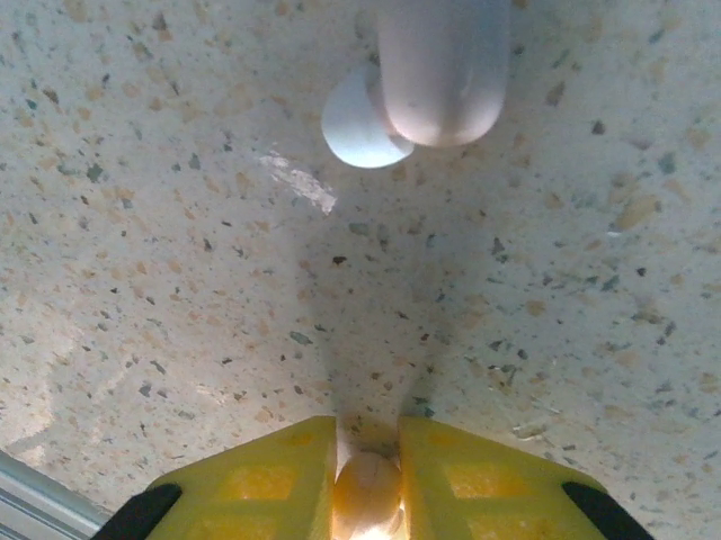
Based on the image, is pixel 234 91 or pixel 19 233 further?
pixel 19 233

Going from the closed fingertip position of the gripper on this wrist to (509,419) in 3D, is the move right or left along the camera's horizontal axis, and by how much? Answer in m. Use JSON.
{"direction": "right", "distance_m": 0.027}

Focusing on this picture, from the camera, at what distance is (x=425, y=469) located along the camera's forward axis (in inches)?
2.65

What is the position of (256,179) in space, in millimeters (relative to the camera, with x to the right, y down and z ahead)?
(-17, -15, 71)

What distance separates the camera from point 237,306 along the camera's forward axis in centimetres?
8.5

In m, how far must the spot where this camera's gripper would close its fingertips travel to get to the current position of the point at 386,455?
0.008

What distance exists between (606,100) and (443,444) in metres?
0.057

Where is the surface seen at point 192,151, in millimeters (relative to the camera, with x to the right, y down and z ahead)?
(-28, -20, 71)

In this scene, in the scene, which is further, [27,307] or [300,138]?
[27,307]

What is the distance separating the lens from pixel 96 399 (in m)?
0.113

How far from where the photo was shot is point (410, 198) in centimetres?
6.6

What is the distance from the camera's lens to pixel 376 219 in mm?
70

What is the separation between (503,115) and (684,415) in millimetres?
60

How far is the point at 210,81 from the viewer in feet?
0.213

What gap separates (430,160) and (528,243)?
0.063 ft

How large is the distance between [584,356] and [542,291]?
14mm

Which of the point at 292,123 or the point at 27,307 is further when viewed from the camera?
the point at 27,307

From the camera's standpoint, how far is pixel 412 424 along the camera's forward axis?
8.3 cm

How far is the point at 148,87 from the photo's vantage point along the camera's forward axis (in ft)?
0.221

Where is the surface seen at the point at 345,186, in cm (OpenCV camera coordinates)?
(-0.3, -1.4, 6.8)

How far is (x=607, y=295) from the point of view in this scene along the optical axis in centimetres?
6.7

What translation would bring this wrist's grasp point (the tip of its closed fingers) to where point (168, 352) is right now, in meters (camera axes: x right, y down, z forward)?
(-0.044, -0.017, 0.004)

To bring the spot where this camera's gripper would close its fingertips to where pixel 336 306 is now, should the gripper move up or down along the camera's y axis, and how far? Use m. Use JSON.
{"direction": "up", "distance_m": 0.029}

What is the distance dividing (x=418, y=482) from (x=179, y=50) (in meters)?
0.073
